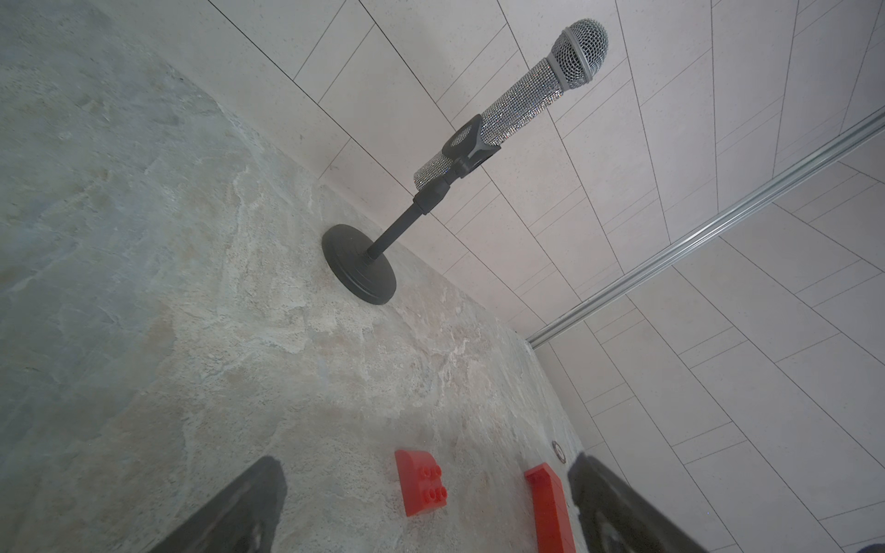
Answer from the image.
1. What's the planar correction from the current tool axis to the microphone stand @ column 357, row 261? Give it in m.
left by 0.085 m and down by 0.049 m
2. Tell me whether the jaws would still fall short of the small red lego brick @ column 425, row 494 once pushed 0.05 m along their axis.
yes
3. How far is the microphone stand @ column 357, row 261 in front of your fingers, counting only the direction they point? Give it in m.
about 0.270 m
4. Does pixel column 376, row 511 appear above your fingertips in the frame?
no
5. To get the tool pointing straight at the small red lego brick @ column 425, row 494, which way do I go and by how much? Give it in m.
left by 0.004 m and down by 0.148 m
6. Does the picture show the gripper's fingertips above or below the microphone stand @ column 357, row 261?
below
